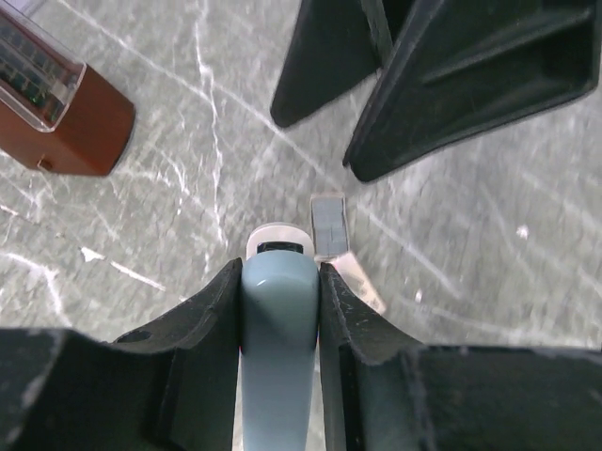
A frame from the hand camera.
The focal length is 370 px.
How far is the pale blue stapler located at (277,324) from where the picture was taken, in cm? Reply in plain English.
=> From the viewpoint of this photo, the pale blue stapler located at (277,324) is 12.3 cm away.
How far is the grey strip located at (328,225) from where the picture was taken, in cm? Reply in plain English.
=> From the viewpoint of this photo, the grey strip located at (328,225) is 31.6 cm away.
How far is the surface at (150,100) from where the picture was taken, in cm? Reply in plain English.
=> From the viewpoint of this photo, the surface at (150,100) is 40.4 cm away.
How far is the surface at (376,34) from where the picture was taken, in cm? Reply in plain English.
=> From the viewpoint of this photo, the surface at (376,34) is 19.0 cm away.
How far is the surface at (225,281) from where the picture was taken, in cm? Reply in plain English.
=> From the viewpoint of this photo, the surface at (225,281) is 11.9 cm away.
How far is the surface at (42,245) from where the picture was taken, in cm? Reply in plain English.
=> From the viewpoint of this photo, the surface at (42,245) is 34.7 cm away.
